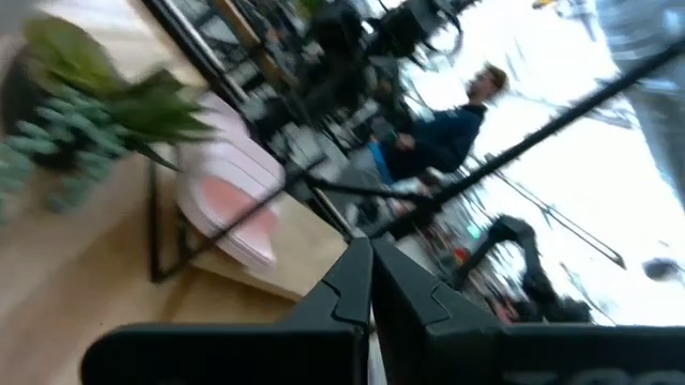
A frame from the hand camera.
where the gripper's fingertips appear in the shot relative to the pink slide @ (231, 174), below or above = below
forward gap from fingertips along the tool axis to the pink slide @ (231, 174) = 0.205 m
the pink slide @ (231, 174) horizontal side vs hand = left
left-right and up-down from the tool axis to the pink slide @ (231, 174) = 0.113 m left, 0.034 m down
